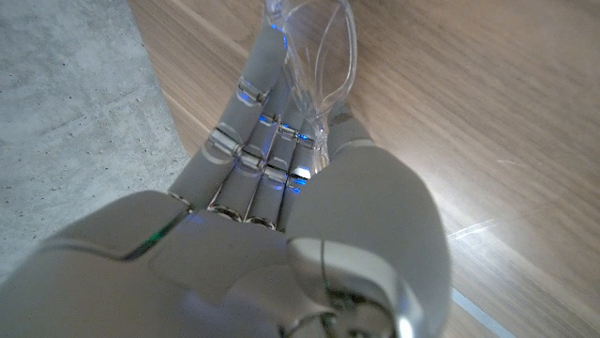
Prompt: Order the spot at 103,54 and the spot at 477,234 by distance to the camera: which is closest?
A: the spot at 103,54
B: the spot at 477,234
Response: B

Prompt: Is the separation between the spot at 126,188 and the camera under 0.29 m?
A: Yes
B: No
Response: B

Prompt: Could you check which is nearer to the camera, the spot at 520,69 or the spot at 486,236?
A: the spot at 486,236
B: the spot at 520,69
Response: B

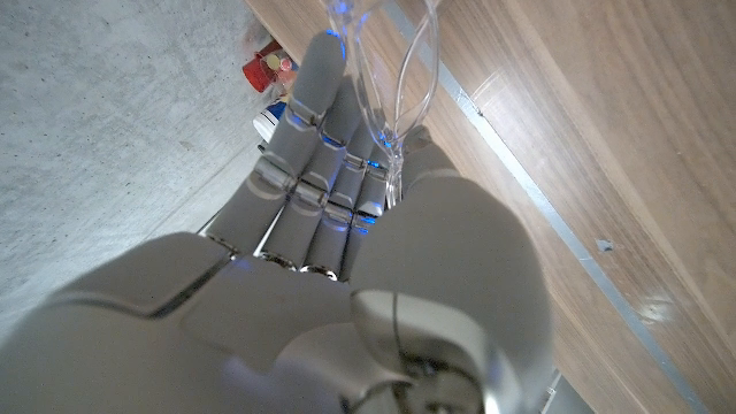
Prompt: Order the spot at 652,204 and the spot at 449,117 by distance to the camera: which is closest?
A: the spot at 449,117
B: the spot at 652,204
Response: B

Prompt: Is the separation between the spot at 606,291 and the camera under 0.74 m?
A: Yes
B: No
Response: A

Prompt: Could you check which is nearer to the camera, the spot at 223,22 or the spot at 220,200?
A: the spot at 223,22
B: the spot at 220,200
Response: A

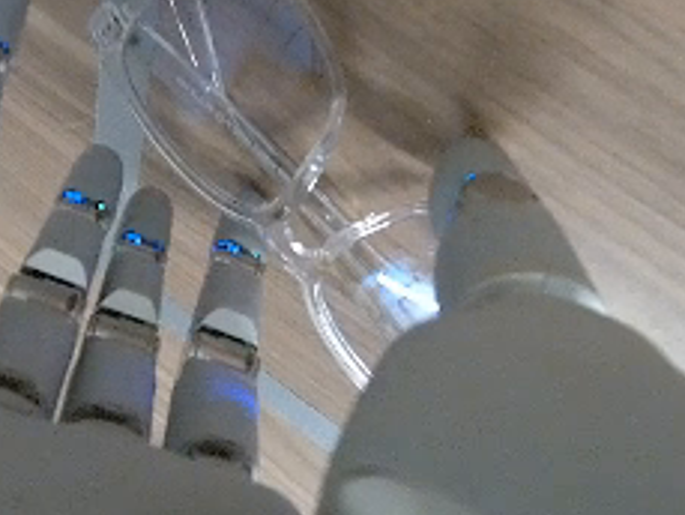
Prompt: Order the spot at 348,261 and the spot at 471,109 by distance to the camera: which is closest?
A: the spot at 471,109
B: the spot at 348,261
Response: A

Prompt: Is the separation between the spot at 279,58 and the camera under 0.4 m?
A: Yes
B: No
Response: A

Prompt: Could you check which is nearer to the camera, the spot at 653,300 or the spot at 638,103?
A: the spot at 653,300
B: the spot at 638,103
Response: B

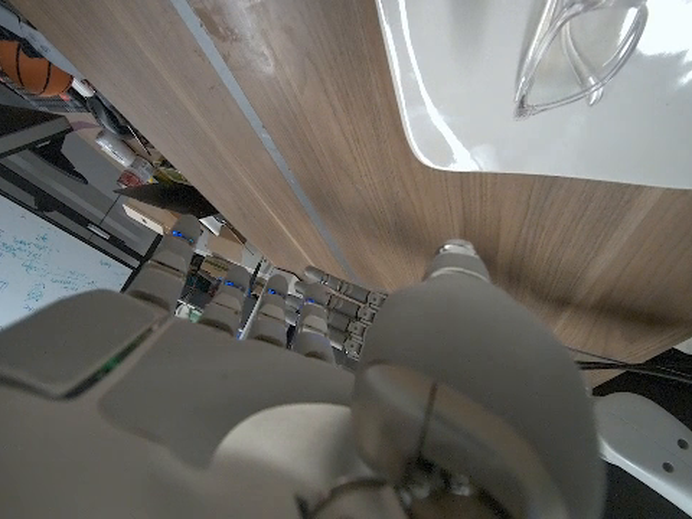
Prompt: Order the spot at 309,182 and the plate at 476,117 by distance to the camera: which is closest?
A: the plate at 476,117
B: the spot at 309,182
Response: A

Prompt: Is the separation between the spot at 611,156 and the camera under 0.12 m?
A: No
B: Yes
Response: A

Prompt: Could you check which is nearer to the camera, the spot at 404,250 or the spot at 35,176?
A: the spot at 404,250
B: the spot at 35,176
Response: A

